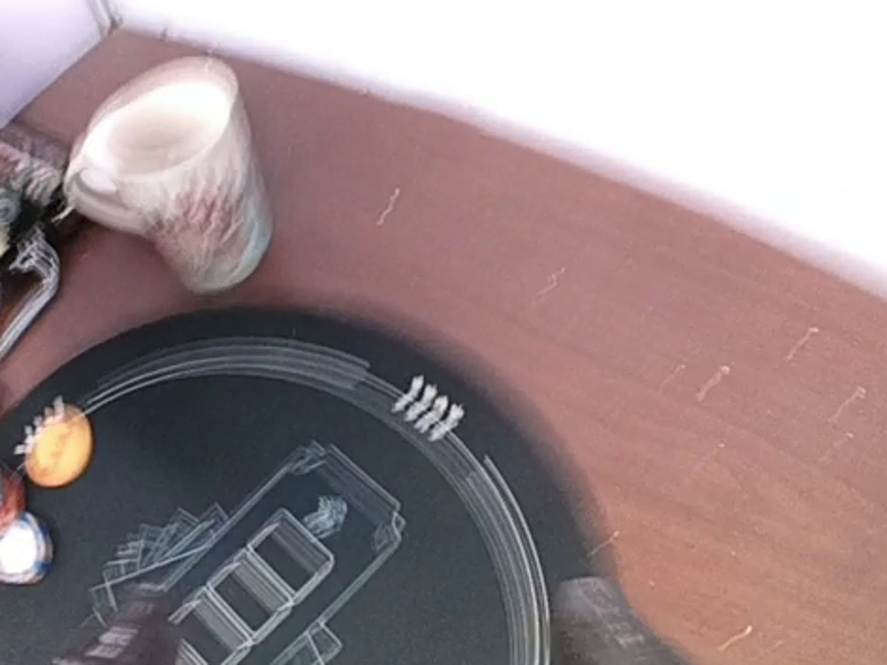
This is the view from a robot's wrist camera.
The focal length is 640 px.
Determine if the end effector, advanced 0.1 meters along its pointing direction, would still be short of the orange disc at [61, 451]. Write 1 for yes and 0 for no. 1
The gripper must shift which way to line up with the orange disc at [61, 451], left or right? Left
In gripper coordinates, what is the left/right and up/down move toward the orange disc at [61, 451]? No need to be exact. Left 0.22 meters / down 0.20 meters
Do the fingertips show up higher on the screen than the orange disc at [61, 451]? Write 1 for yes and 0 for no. 0
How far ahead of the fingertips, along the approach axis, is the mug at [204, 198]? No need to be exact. Roughly 0.33 meters
